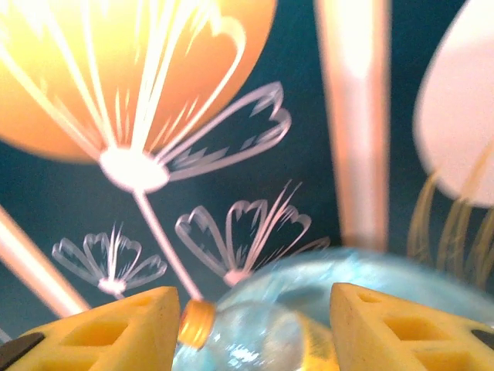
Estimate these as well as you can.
Q1. Under 64 millimetres from my fingertips to the bottle seen at (251, 335)?
A1. nope

Q2. Question for the scene: gripper goes 98 millimetres ahead in its facing direction — is the orange cap seen at (197, 316) still beyond it?
A2. nope

Q3. Move the jaws to point at the orange cap seen at (197, 316): how far each way?
A3. left 35 millimetres, then down 95 millimetres

